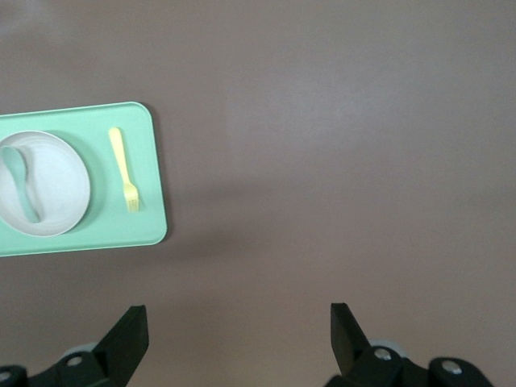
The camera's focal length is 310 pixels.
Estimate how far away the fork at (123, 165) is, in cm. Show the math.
Actual span ≈ 15.9 cm
Opposite edges: (114, 126), (135, 211)
Apparent span = sqrt((135 - 114)^2 + (211 - 126)^2) = 88 px
Distance from the camera = focal length * actual span / apparent span = 310 * 15.9 / 88 = 56.0 cm
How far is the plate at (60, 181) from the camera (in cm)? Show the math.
Actual span ≈ 19.7 cm
Opposite edges: (45, 132), (45, 236)
Apparent span = 236 - 132 = 104 px
Distance from the camera = focal length * actual span / apparent span = 310 * 19.7 / 104 = 58.7 cm
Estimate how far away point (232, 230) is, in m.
0.591
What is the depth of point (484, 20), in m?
0.517
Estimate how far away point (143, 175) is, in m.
0.579
